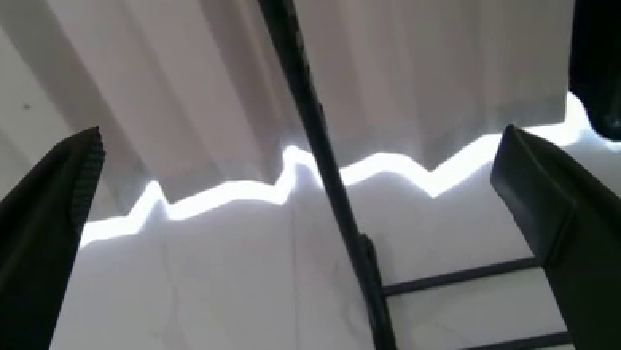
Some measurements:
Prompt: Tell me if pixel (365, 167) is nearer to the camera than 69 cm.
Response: nope

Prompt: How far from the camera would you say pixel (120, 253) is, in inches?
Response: approx. 45 in

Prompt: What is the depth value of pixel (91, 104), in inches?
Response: approx. 38 in

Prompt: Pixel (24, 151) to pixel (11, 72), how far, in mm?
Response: approx. 178 mm

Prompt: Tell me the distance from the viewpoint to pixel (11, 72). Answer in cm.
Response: approx. 88 cm

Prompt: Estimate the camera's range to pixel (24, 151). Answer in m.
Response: approx. 0.98 m

